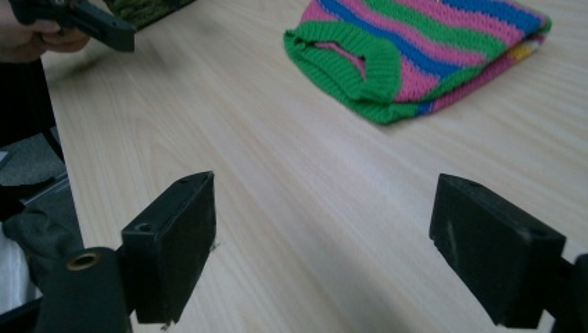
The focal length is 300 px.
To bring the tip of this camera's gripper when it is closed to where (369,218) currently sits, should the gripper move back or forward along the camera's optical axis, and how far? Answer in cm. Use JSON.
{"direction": "forward", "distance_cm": 5.1}

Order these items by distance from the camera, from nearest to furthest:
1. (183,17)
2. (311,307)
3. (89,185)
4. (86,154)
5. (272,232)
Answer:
(311,307), (272,232), (89,185), (86,154), (183,17)

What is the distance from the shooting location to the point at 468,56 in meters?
0.189

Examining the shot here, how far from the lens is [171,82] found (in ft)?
0.934

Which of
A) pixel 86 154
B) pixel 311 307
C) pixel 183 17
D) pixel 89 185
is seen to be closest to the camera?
pixel 311 307

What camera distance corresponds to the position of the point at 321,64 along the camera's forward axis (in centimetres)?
23.9

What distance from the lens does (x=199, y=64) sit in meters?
0.292

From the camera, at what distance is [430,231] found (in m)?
0.099

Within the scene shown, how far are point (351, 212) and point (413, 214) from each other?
0.033 meters

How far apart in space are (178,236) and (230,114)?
0.586 ft

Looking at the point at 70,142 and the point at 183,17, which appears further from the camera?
the point at 183,17

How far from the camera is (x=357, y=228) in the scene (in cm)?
16.2

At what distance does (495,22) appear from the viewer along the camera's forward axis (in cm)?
19.1

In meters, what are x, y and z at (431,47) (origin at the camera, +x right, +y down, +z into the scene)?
(0.095, -0.081, 0.205)

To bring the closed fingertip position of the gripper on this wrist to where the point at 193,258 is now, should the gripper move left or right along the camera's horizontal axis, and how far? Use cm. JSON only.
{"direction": "left", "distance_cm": 3.5}

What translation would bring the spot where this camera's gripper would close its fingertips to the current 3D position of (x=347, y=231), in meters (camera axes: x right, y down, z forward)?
(0.020, 0.028, 0.049)

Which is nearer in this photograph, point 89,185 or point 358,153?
point 358,153

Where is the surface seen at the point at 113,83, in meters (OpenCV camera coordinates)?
(-0.186, -0.085, 0.308)

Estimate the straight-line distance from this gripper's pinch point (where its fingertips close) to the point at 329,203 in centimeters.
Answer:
6.5

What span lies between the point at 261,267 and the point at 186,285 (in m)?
0.089

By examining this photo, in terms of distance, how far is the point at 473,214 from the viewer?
0.257 feet

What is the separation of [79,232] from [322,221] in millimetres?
305

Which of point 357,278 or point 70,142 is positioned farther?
point 70,142

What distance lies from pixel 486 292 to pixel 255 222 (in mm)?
124

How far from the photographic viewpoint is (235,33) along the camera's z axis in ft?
1.016

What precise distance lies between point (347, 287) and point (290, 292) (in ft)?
0.093

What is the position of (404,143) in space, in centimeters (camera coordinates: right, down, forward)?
(6.8, -1.4, 18.6)
